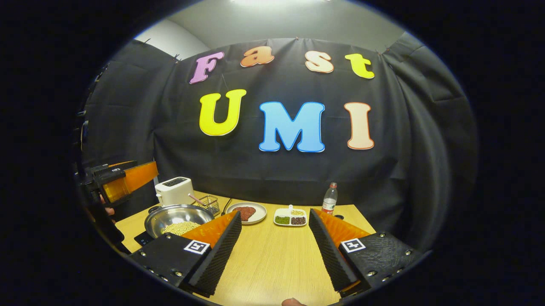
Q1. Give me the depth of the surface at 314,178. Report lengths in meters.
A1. 0.703 m

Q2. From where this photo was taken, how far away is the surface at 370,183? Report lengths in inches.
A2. 25.0 in

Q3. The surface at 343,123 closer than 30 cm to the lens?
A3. no

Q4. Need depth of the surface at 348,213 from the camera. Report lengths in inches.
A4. 23.2 in

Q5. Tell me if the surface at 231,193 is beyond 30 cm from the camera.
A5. yes

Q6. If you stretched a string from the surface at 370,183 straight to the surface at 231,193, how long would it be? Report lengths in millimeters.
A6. 840 mm

